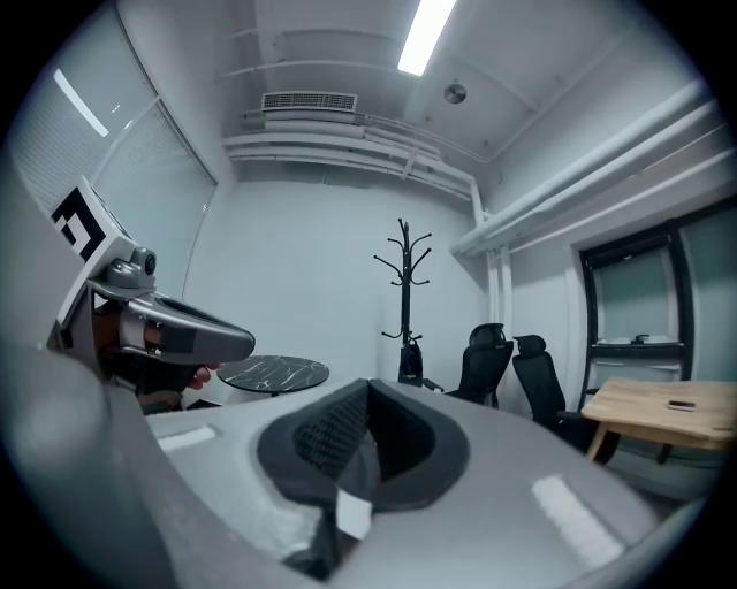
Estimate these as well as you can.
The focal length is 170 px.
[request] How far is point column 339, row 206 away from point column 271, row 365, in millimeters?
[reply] 1710 millimeters or so.
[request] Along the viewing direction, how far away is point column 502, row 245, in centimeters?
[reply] The depth is 158.5 centimeters.
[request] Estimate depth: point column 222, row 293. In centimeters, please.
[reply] 146.2 centimeters, roughly.
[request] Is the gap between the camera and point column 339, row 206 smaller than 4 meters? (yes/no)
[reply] yes
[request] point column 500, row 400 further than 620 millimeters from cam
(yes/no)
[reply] yes
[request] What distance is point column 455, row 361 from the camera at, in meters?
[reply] Roughly 1.833 meters from the viewpoint.
